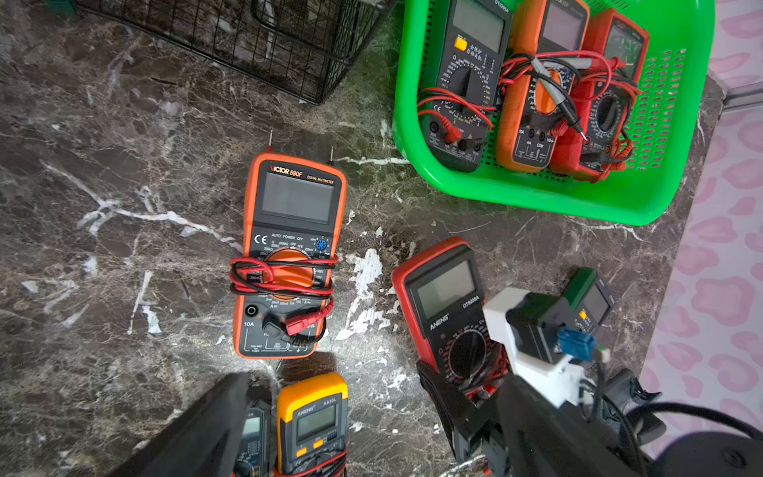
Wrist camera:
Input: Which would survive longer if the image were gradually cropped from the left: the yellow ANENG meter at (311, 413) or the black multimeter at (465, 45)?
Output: the black multimeter
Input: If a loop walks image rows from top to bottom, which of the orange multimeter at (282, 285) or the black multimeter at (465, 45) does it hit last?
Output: the orange multimeter
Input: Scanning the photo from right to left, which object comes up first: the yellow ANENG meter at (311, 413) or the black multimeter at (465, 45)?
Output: the black multimeter
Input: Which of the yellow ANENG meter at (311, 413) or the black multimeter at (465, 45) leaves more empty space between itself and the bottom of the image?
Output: the black multimeter
